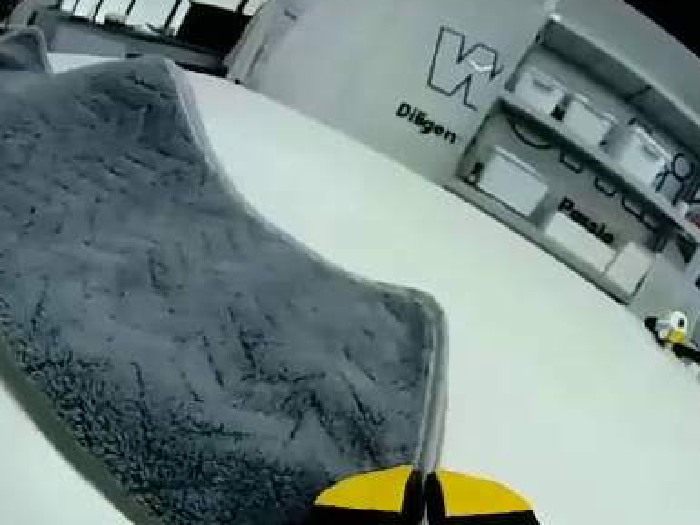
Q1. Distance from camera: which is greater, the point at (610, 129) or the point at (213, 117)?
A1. the point at (610, 129)

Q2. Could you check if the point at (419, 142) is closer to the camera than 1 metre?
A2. no

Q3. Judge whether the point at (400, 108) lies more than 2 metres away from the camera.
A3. yes

